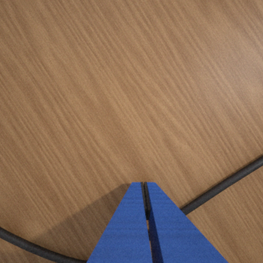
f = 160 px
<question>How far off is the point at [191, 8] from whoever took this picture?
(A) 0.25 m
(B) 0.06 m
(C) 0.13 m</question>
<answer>(C) 0.13 m</answer>
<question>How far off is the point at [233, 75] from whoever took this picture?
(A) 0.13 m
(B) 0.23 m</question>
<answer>(A) 0.13 m</answer>
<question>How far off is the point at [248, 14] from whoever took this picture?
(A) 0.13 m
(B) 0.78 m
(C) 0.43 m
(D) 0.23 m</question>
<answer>(A) 0.13 m</answer>
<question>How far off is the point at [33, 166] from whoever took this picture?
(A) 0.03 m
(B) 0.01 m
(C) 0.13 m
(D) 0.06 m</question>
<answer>(C) 0.13 m</answer>
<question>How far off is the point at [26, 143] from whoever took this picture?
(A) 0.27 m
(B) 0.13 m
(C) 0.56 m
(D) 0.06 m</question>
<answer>(B) 0.13 m</answer>
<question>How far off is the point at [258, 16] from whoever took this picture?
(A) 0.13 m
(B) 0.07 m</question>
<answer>(A) 0.13 m</answer>
